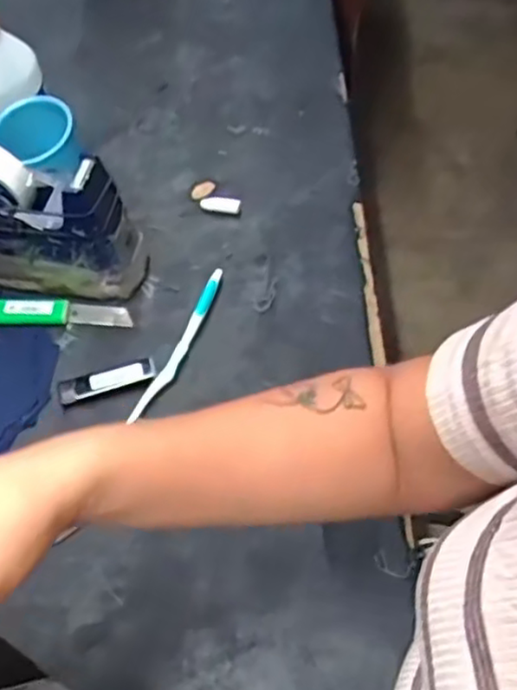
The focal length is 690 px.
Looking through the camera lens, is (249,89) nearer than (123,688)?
No

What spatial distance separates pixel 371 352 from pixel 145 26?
46.1cm

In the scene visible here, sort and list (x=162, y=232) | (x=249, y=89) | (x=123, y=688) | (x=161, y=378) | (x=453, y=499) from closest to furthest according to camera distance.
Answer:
(x=453, y=499) < (x=123, y=688) < (x=161, y=378) < (x=162, y=232) < (x=249, y=89)

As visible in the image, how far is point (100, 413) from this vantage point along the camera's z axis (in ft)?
1.800

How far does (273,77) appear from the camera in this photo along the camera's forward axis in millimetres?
732

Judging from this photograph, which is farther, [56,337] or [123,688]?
[56,337]

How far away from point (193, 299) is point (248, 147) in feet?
0.610

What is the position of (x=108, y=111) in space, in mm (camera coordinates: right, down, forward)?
(-155, -235, 717)

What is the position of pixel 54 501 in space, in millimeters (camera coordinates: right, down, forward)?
(-79, 60, 256)

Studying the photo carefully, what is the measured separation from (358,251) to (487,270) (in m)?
1.044

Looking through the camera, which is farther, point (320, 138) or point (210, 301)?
point (320, 138)

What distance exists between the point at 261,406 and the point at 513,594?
0.461 feet

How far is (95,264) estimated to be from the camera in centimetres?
56.7

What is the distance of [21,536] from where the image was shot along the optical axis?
24.2 centimetres

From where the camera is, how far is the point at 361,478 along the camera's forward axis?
0.356 metres

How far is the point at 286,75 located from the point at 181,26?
0.458 ft

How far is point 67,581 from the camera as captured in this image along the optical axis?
1.531 feet

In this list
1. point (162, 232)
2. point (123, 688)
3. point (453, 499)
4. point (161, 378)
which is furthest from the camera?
point (162, 232)

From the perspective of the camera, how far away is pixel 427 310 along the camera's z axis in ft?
5.032

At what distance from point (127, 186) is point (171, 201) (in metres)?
0.047

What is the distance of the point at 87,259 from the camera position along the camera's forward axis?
0.561 metres

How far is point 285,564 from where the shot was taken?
0.471 m

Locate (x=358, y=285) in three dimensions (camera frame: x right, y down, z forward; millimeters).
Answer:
(81, -47, 597)
